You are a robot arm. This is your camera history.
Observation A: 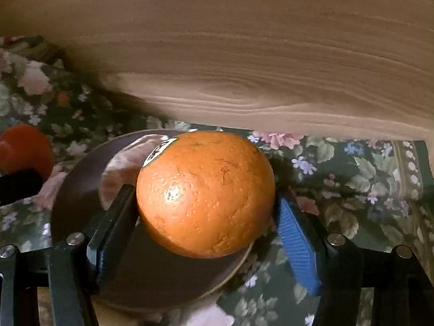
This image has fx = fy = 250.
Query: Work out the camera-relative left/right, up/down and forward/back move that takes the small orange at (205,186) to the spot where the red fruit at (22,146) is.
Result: 122mm left, then 10mm up, then 40mm forward.
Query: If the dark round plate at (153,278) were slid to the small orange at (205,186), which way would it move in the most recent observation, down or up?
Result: Up.
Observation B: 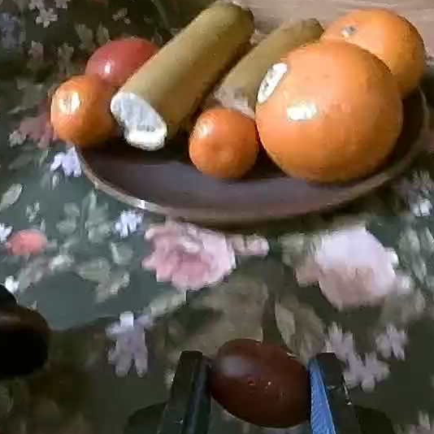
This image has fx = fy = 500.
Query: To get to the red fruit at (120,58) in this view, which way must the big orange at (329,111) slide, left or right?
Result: Left.
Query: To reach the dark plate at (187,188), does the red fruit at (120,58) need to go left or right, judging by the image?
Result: Right.
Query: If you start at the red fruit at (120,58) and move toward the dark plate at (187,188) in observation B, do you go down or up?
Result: Down.
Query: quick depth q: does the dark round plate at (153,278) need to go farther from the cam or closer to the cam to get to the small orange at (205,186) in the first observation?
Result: Closer.
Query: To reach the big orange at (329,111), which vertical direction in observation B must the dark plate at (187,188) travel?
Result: Up.
